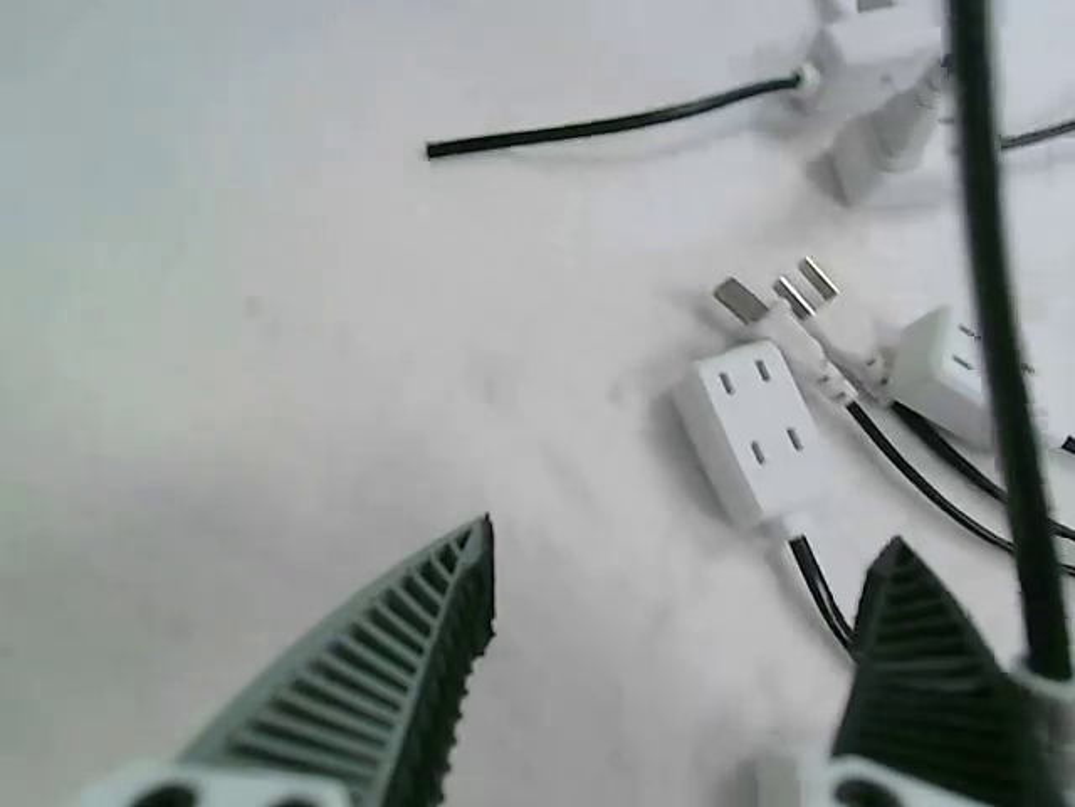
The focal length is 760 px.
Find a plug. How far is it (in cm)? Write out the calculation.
Position in the image: (741, 404)
Edges: (718, 356), (799, 534)
Size in pixels = √((799 − 718)² + (534 − 356)²) = 196 px
Real size ≈ 5.7 cm
Distance from the camera = focal length × real size / size in pixels = 760 × 5.7 / 196 = 22.1 cm
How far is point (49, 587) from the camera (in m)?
0.19
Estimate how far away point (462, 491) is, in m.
0.22
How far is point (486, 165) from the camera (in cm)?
25.8
